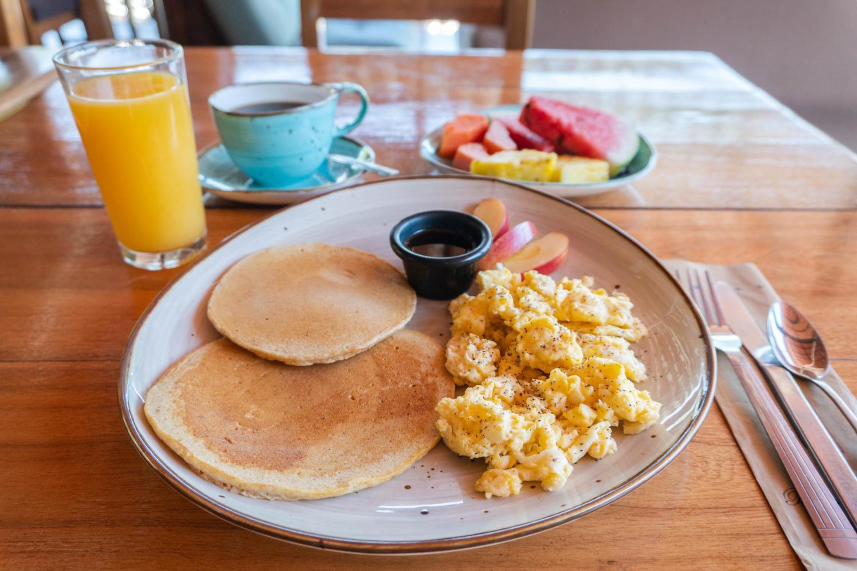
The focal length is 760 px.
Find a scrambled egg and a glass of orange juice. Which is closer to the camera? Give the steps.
Scrambled egg: at (541, 377), depth ≈ 40.3 cm
Glass of orange juice: at (139, 144), depth ≈ 45.7 cm
Compare the depths: 40.3 < 45.7
Closer to the camera: scrambled egg
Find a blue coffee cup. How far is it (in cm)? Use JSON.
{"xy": [280, 126], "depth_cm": 53.9}
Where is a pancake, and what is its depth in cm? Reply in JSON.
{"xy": [301, 416], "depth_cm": 37.6}
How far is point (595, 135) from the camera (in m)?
0.606
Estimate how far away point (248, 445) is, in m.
0.359
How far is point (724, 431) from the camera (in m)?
0.384
